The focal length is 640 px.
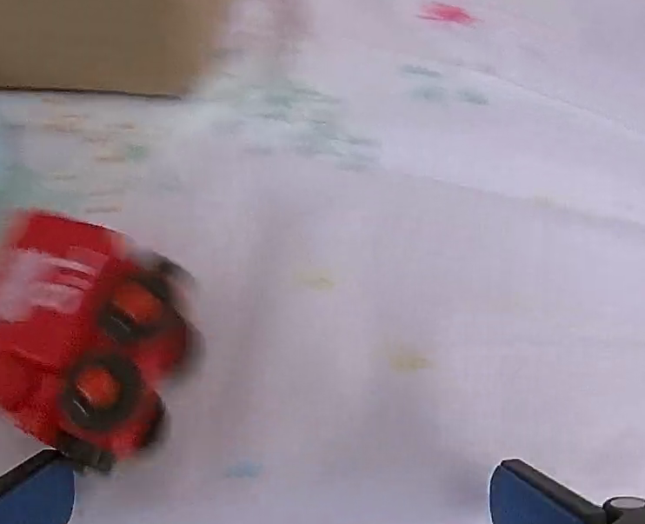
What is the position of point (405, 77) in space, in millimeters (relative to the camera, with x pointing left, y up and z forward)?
(-28, 62, 212)

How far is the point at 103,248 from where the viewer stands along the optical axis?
0.140 meters

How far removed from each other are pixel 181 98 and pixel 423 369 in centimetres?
11.0

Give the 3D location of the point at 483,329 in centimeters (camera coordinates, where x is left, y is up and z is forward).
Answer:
(-4.4, -1.8, 17.4)

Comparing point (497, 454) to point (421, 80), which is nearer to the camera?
point (497, 454)

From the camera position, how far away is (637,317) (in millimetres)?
182

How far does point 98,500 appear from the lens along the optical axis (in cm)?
14.1

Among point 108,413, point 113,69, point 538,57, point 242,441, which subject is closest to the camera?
point 108,413

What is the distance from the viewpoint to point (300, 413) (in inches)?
6.20

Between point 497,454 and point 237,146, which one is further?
point 237,146

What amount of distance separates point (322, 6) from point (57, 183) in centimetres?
11.4

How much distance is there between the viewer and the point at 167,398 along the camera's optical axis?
0.507 ft

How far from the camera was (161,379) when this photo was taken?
155 mm

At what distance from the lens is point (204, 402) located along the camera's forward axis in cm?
15.6

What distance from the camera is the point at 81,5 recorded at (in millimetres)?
154

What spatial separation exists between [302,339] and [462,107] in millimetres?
98

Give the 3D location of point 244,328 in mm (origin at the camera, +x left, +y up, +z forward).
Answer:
(20, -17, 166)

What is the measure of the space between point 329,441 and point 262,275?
48 mm

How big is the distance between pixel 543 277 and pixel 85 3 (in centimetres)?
14.9

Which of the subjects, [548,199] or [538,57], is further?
[538,57]

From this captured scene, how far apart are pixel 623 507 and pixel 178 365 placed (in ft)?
0.353

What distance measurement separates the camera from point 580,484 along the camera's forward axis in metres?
0.157

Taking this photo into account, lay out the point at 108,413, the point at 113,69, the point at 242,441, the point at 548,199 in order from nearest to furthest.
the point at 108,413 < the point at 242,441 < the point at 113,69 < the point at 548,199
